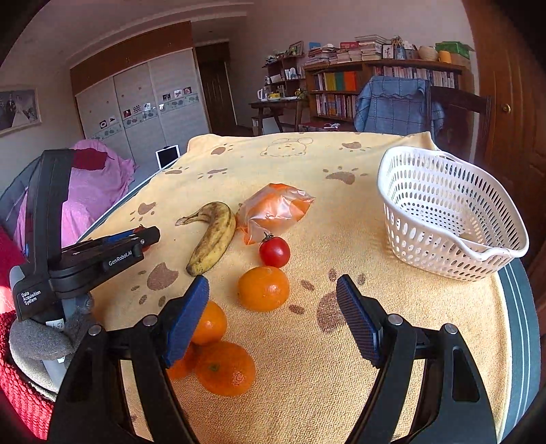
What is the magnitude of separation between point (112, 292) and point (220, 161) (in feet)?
1.16

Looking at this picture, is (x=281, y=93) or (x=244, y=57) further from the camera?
(x=244, y=57)

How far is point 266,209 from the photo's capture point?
207 mm

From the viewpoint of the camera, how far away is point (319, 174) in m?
0.32

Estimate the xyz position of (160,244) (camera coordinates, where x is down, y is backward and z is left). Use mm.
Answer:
(28, -256, 150)

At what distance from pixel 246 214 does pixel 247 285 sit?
83mm

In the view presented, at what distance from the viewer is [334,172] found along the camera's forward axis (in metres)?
0.32

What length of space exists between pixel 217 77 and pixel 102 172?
4.46m

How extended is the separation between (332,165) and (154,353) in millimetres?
355

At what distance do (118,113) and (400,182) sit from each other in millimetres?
4070

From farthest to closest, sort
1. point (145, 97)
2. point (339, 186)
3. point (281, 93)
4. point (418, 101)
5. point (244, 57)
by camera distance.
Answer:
point (244, 57) > point (145, 97) > point (281, 93) > point (418, 101) > point (339, 186)

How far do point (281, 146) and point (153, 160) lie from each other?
2406mm

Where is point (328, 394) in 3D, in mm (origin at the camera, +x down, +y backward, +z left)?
(112, -100, -38)

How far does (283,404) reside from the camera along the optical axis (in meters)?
0.10

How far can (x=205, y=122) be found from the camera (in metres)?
3.33

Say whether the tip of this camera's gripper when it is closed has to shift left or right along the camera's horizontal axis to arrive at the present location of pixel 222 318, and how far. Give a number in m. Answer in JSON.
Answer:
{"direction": "left", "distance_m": 0.036}

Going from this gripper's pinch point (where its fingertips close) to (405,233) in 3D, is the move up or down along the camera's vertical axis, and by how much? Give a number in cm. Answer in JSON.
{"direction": "up", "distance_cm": 3.0}

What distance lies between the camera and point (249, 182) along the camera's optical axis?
1.091 ft

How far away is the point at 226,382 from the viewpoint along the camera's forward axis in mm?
96

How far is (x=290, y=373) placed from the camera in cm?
11.9

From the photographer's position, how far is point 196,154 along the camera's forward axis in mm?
533

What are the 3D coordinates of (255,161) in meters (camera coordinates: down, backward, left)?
(-0.124, -0.408, 0.031)

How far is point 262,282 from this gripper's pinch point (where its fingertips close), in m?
0.02

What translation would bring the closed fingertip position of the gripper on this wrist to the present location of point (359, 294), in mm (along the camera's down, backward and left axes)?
(-4, 40, -40)

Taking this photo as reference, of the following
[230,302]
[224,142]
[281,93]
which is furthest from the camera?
[281,93]

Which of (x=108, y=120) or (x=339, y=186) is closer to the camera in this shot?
(x=339, y=186)

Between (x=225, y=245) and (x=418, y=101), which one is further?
(x=418, y=101)
